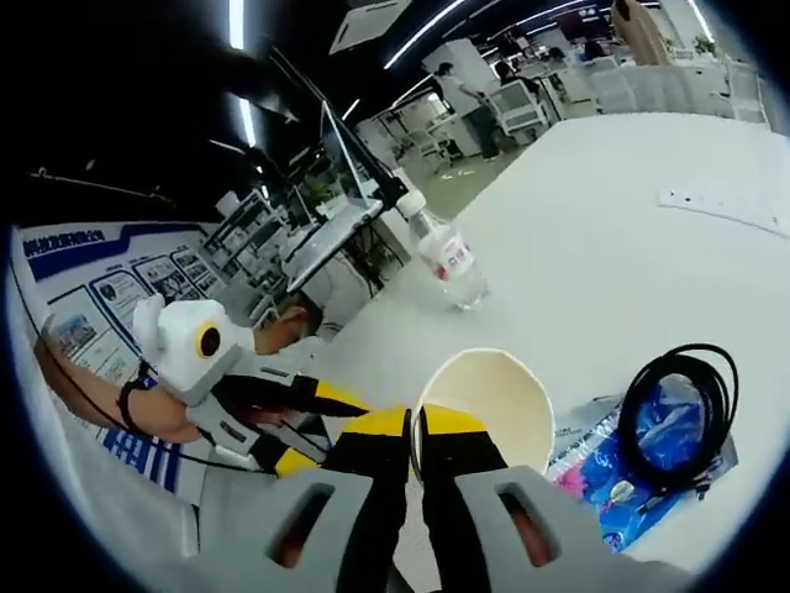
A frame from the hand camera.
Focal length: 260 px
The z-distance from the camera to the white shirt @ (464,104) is 290.7 centimetres.
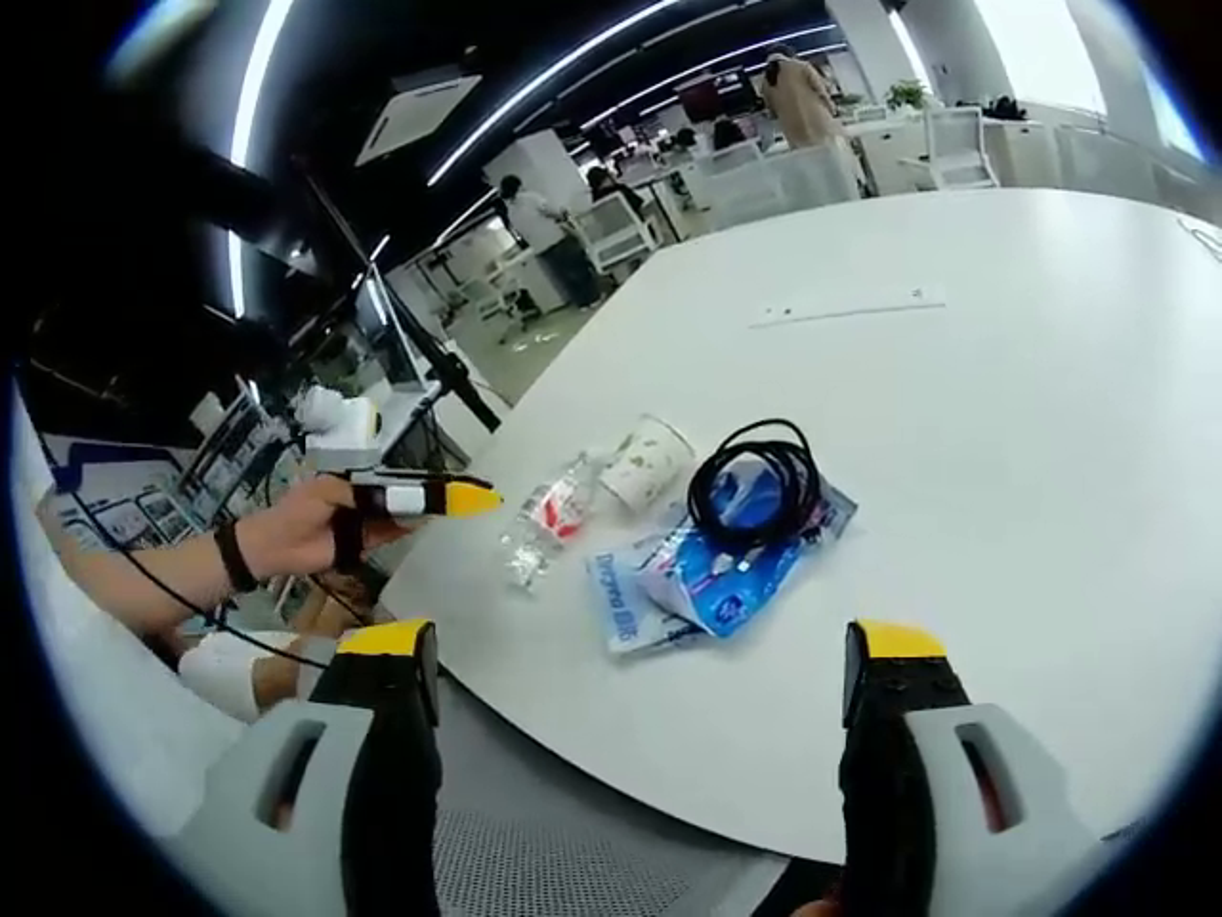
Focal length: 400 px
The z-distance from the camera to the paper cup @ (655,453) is 37.2 centimetres.
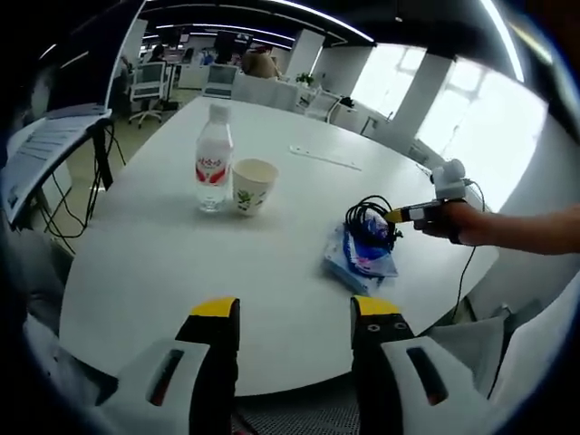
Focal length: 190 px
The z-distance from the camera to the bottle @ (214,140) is 22.0 centimetres.
